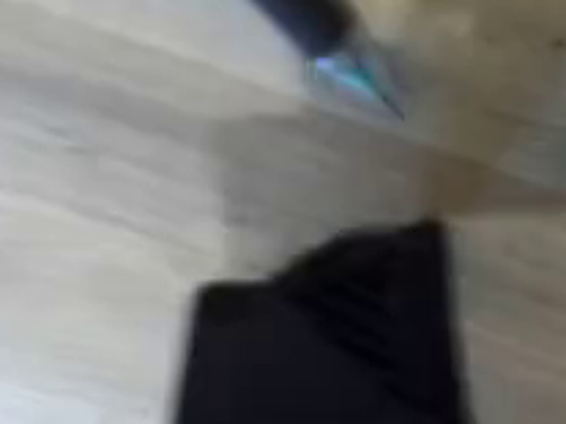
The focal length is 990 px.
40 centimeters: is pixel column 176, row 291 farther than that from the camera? nope
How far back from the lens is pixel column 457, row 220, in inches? It's about 8.0 inches away.
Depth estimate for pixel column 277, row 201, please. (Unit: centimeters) Roughly 20.2 centimeters from the viewpoint.
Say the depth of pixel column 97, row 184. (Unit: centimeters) About 20.1 centimeters.
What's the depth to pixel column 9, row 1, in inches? 7.1 inches.
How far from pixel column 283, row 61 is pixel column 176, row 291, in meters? About 0.059 meters apart.
